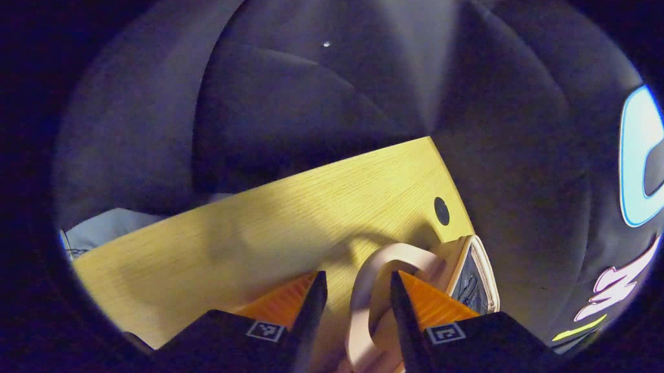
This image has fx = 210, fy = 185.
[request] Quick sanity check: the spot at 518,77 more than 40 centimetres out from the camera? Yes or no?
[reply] no
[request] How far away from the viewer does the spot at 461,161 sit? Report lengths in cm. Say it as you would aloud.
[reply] thirty-three centimetres
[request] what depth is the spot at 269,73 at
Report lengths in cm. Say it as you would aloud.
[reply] twenty-eight centimetres
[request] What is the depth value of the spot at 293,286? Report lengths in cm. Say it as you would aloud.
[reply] eleven centimetres
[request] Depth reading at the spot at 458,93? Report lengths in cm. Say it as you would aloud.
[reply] twenty-seven centimetres
